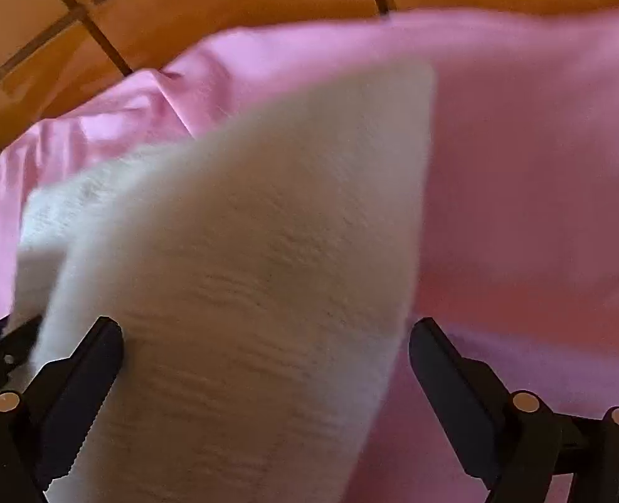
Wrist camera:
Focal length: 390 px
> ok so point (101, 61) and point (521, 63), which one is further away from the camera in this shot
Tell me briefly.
Between point (101, 61) and point (521, 63), the object deeper in the scene is point (101, 61).
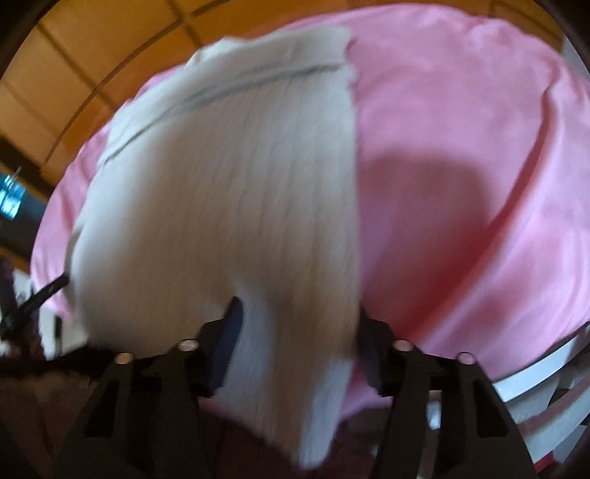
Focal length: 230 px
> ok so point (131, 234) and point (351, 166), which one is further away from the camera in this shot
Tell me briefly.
Between point (131, 234) and point (351, 166), the object deeper in the scene is point (131, 234).
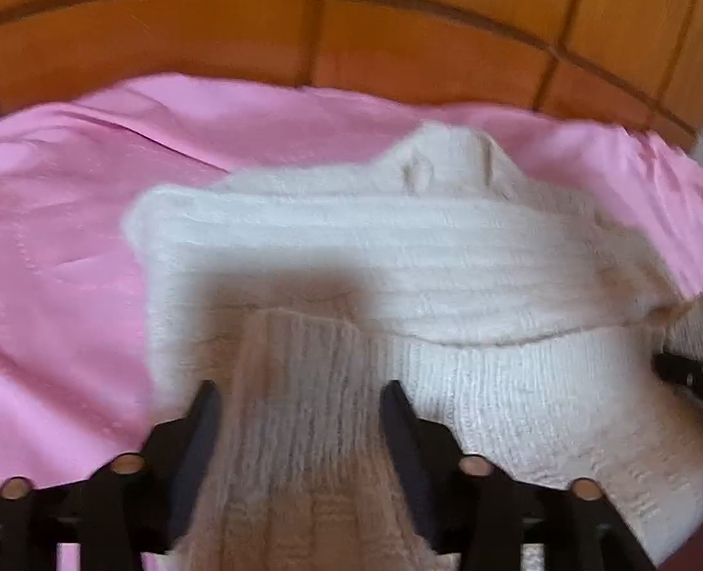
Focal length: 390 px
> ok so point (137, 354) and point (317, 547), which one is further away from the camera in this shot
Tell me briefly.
Between point (137, 354) and point (317, 547), the object deeper in the scene is point (137, 354).
